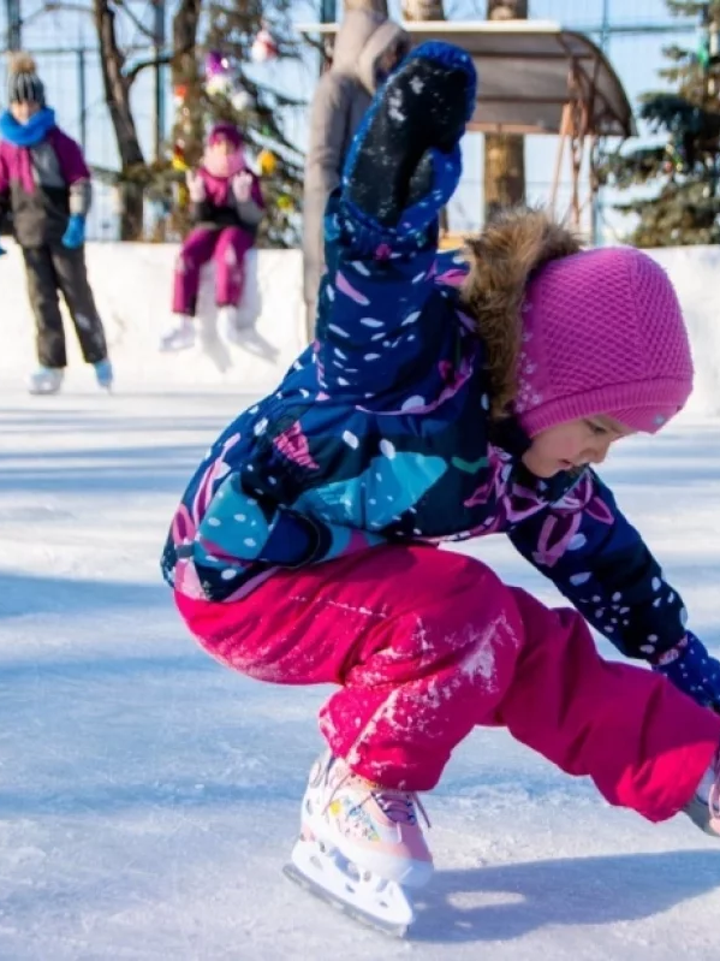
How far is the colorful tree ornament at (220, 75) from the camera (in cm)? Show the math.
Edge pixels: (215, 50), (217, 95)
Actual size ≈ 30.7 cm
Size in pixels = sqrt((217 - 215)^2 + (95 - 50)^2) = 45 px
Focal length ≈ 1230 px
Distance = focal length * actual size / size in pixels = 1230 * 30.7 / 45 = 839.1 cm
